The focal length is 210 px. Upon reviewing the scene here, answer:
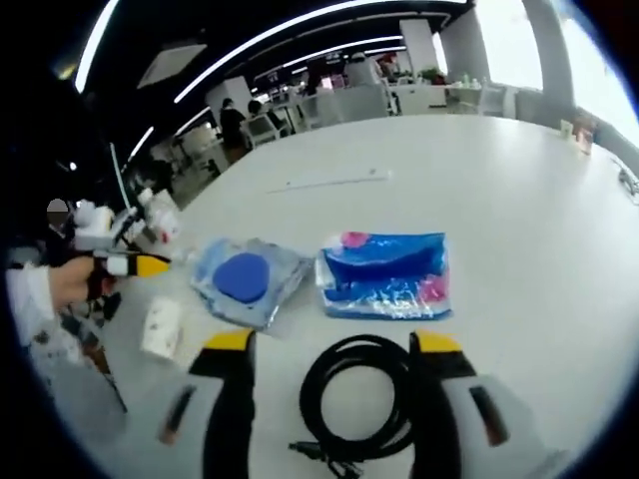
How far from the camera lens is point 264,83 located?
2.639 metres

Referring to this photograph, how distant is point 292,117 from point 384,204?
370.4 cm

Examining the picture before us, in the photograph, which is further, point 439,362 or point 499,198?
point 499,198

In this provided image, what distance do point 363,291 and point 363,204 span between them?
17.0 centimetres

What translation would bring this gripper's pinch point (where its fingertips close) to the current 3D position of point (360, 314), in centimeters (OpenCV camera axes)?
(2.0, 1.5, 6.6)

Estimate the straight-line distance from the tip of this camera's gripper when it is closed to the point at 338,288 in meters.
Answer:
0.086

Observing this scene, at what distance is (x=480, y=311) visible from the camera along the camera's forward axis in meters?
0.153

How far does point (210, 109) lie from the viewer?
4.034 meters

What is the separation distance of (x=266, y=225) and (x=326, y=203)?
11.9 centimetres

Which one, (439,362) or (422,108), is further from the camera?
(422,108)

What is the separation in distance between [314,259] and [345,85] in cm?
334.5

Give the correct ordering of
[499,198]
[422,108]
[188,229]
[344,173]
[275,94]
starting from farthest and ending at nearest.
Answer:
1. [275,94]
2. [422,108]
3. [188,229]
4. [344,173]
5. [499,198]

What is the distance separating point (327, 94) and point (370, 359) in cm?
138.6

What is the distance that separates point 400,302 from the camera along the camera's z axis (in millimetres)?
188

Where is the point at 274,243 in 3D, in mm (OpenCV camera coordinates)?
(-86, 2, 324)

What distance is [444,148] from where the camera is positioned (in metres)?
0.417

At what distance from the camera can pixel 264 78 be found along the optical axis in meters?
2.563

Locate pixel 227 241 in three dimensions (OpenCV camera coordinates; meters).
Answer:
(-0.177, -0.001, 0.337)

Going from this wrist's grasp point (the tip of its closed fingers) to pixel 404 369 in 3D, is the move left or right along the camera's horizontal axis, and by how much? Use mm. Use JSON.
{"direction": "right", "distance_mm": 50}

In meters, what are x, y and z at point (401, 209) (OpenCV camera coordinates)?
(0.109, -0.050, 0.296)

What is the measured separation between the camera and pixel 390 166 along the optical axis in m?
0.406

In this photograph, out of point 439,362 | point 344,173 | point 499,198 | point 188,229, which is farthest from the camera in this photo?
point 188,229

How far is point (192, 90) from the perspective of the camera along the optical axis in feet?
11.217

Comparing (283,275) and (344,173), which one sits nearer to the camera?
(283,275)

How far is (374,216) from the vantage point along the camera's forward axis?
11.87 inches

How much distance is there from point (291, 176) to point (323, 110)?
912 mm

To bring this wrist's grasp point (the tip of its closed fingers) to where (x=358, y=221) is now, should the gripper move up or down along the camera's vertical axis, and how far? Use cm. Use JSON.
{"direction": "up", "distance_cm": 8.7}
